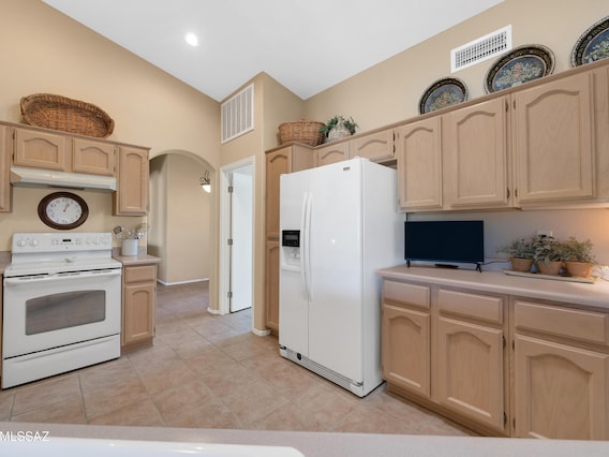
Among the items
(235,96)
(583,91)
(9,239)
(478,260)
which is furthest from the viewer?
(235,96)

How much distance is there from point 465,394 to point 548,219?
4.29ft

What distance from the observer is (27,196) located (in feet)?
8.67

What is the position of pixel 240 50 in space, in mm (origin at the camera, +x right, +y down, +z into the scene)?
(-688, -1899, 2981)

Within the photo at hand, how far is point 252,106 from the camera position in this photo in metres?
3.36

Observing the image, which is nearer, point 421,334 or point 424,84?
point 421,334

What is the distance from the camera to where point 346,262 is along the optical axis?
2127 mm

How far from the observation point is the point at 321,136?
3.13 m

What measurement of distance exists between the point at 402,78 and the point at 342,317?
7.54ft

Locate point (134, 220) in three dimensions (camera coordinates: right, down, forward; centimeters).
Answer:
(-202, -9, 328)

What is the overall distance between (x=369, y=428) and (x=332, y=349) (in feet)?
1.87

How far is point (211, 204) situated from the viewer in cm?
398

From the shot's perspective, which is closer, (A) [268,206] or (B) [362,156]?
(B) [362,156]

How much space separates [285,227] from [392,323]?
123cm

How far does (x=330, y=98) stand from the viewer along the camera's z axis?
3379 millimetres

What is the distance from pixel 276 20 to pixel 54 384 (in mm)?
3600

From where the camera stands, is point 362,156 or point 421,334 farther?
point 362,156

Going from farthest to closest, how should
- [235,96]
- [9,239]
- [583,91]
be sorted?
[235,96] > [9,239] > [583,91]

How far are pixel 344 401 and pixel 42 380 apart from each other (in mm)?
2421

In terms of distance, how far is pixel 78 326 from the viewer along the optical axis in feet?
7.84

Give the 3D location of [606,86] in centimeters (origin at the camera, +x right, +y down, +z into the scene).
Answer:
(164, -78, 155)

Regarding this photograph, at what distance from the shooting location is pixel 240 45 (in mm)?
2915

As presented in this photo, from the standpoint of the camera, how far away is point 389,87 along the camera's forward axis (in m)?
2.82
